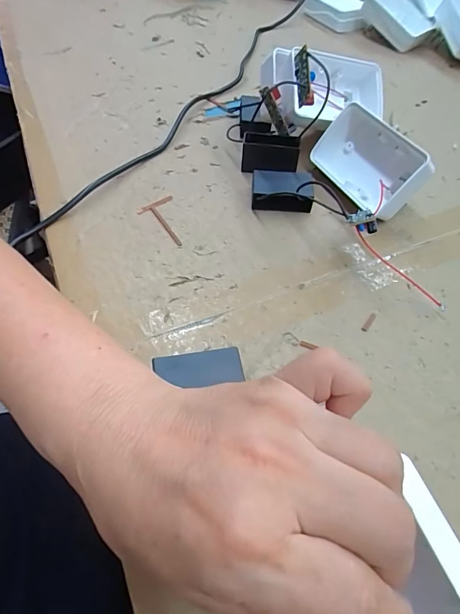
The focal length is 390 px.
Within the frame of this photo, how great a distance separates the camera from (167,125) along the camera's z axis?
0.381 metres

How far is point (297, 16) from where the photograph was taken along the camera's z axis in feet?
1.802

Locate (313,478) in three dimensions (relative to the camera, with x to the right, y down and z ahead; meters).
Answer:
(0.025, 0.051, 0.116)

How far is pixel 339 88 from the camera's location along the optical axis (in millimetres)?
345

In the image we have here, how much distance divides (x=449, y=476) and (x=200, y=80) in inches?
17.15

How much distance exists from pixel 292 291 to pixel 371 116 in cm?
16.4

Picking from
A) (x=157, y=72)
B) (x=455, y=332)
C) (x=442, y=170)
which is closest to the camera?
(x=455, y=332)

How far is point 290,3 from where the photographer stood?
587mm

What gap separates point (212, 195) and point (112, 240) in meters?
0.093

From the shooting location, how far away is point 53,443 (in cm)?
14.8

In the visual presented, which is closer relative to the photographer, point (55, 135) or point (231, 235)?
point (231, 235)

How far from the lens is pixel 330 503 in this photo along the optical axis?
11.4 centimetres

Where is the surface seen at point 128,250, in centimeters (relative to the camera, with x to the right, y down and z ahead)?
(-7.4, -4.1, 28.0)

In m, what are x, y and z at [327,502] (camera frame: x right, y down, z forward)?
(0.028, 0.057, 0.114)

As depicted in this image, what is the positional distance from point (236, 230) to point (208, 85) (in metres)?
0.227

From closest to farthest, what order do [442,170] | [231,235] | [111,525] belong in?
[111,525] < [231,235] < [442,170]

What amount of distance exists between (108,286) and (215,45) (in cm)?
40.7

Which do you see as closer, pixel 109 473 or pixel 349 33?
pixel 109 473

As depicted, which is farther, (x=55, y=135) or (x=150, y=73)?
(x=150, y=73)

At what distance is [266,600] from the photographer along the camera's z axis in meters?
0.103

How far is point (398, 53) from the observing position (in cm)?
50.6

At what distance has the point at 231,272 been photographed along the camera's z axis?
0.897ft

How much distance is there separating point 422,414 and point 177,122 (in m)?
0.334
